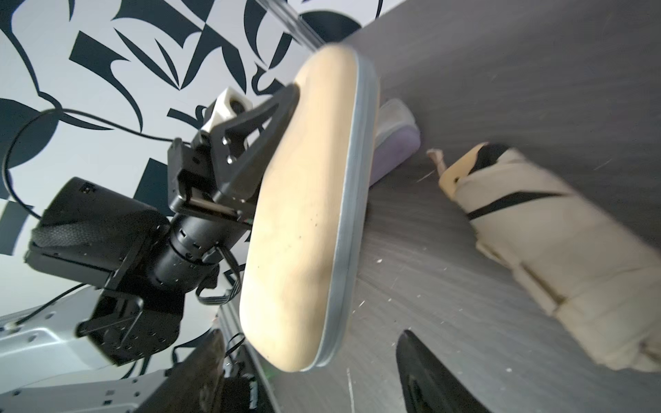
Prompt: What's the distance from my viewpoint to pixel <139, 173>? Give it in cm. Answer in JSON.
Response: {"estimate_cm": 52.0}

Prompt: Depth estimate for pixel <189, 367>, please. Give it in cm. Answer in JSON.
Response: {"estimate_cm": 7.2}

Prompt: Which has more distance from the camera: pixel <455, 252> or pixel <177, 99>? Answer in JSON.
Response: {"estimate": "pixel <177, 99>"}

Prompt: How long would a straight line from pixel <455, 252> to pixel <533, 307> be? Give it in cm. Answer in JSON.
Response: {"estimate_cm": 7.0}

